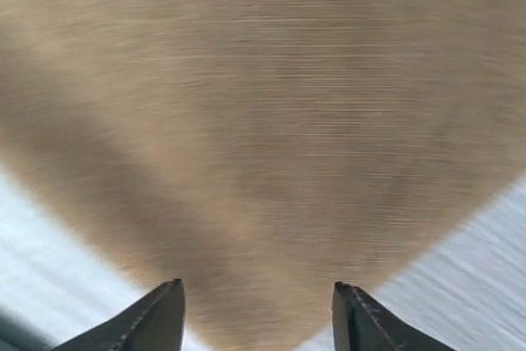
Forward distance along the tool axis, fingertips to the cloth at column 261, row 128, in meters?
0.055m
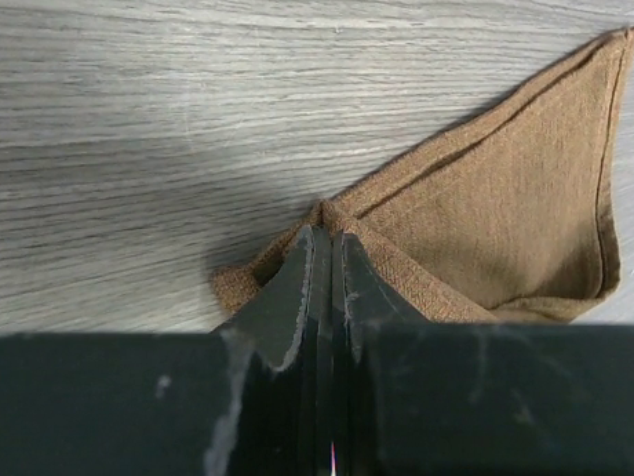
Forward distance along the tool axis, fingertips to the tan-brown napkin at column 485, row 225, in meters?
0.050m
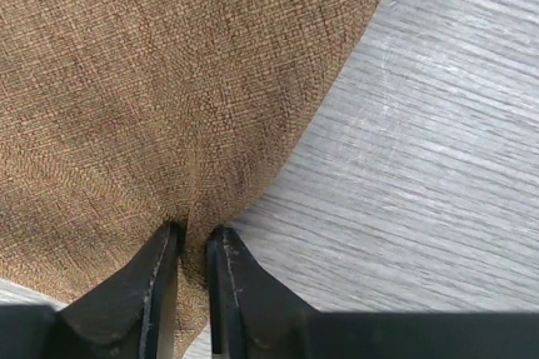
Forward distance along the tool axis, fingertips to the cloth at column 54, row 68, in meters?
0.023m
